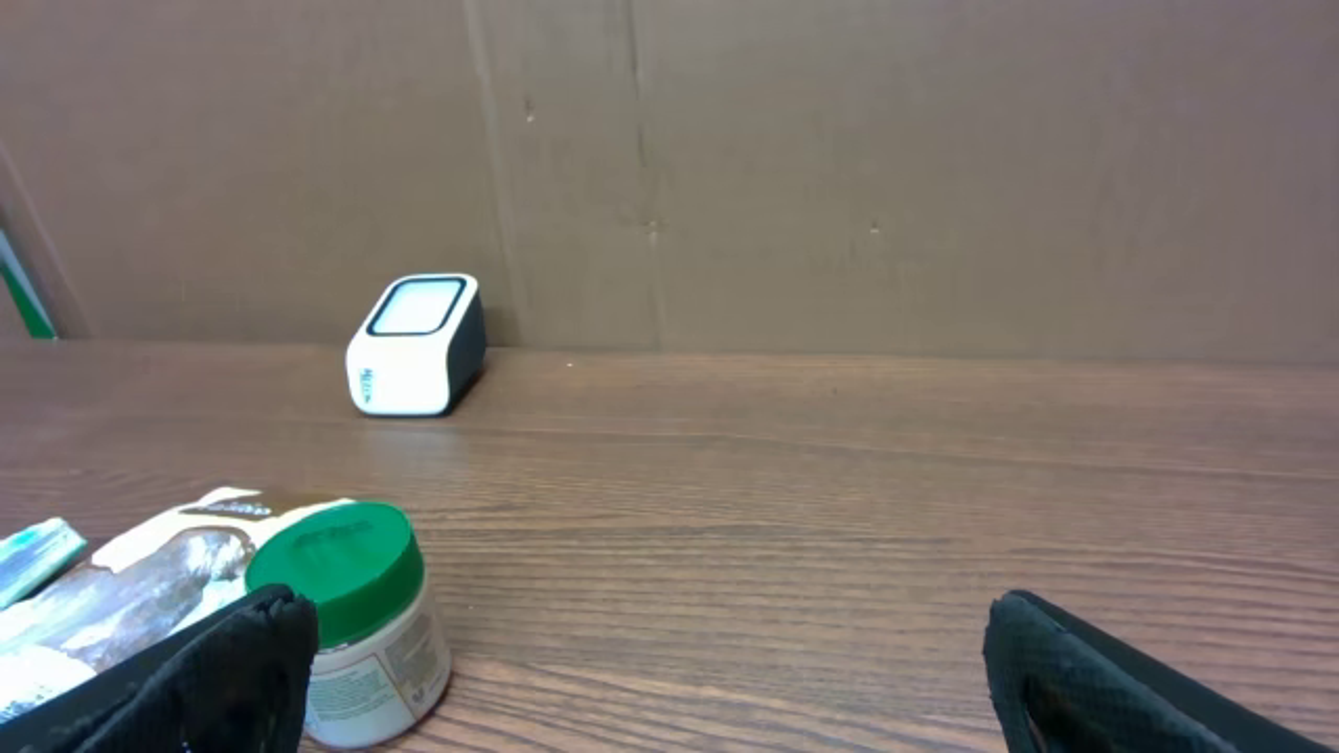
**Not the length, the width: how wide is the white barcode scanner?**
11.1 cm

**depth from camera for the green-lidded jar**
27.5 cm

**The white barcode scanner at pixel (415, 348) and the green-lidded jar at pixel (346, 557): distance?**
29.9 cm

